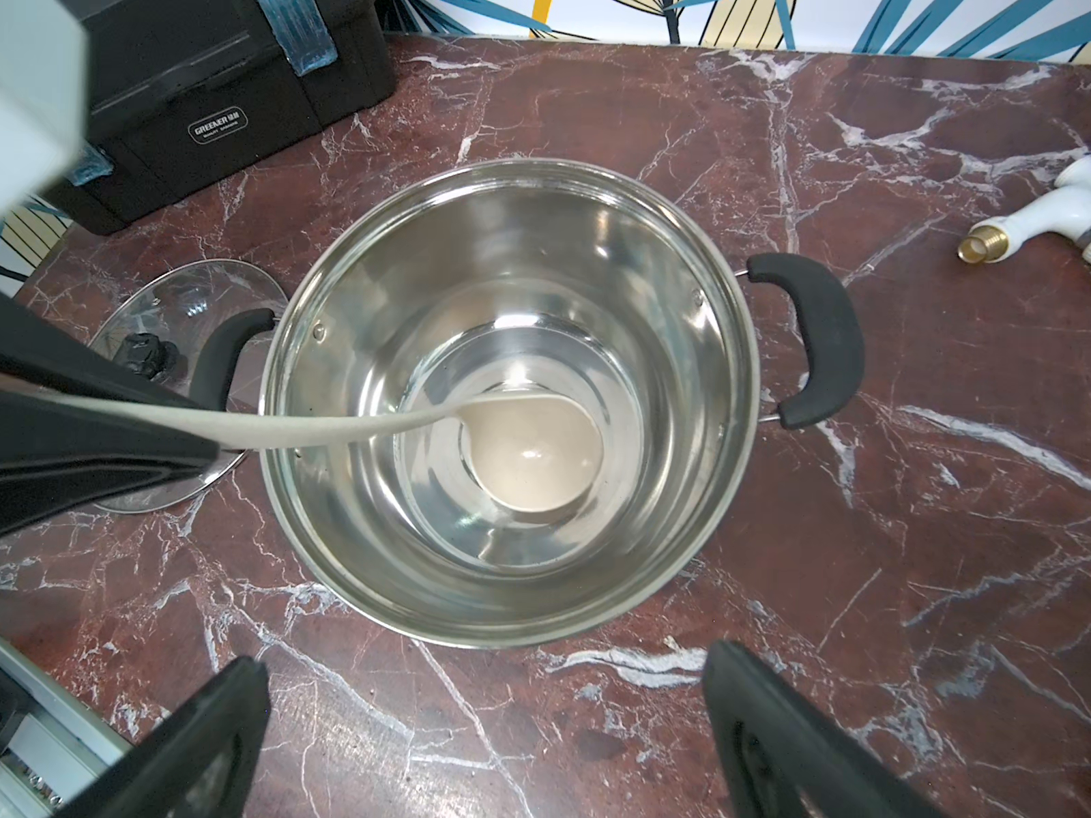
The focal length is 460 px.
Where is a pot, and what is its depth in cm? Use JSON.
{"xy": [523, 274], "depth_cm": 33.4}
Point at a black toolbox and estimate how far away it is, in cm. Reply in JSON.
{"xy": [200, 100], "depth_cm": 45.9}
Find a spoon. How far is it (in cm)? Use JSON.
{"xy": [532, 433], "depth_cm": 28.6}
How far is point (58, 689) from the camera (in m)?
0.345
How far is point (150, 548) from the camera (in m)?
0.376
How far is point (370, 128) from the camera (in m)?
0.518
